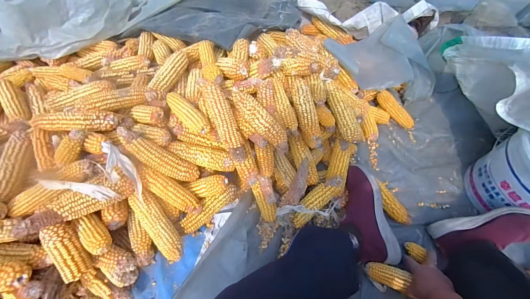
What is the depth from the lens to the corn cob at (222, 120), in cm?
54.8
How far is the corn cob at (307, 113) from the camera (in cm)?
62.7
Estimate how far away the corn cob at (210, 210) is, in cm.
58.9
